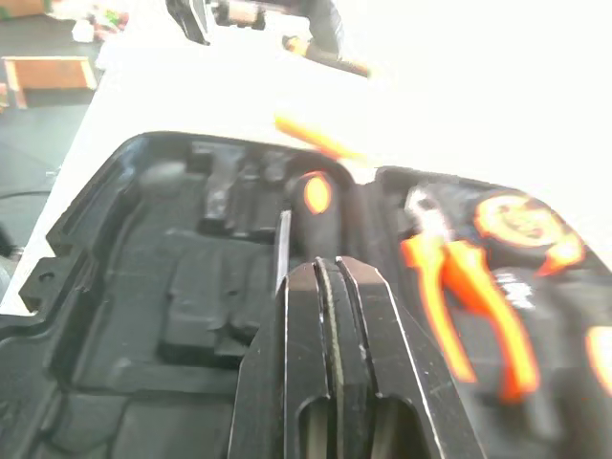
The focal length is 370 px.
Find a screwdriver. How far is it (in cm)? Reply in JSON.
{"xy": [316, 193], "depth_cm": 21.8}
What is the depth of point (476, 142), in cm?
37.7
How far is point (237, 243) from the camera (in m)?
0.19
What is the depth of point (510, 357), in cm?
16.3
